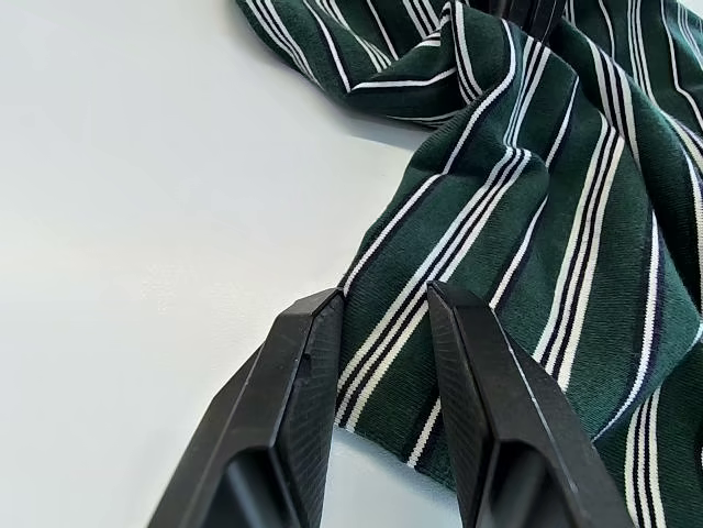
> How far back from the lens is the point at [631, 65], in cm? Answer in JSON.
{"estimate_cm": 17.4}
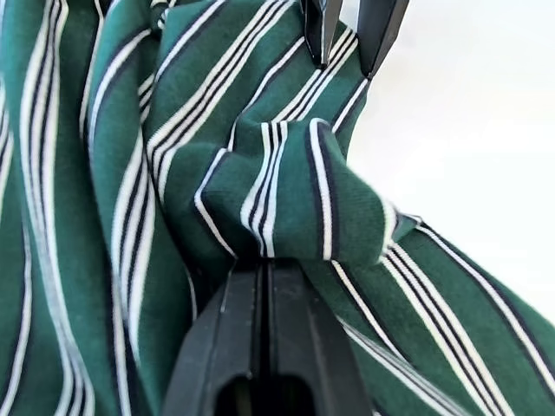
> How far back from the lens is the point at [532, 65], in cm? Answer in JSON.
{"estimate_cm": 16.5}
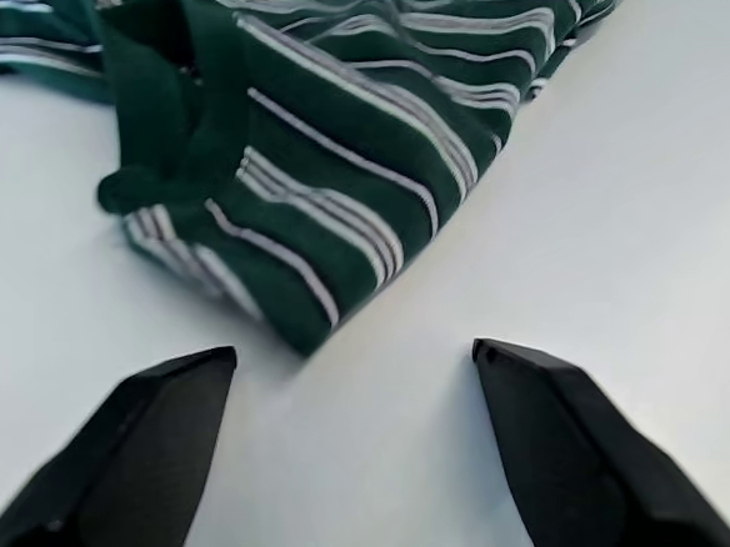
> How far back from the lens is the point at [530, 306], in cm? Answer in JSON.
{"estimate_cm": 11.2}
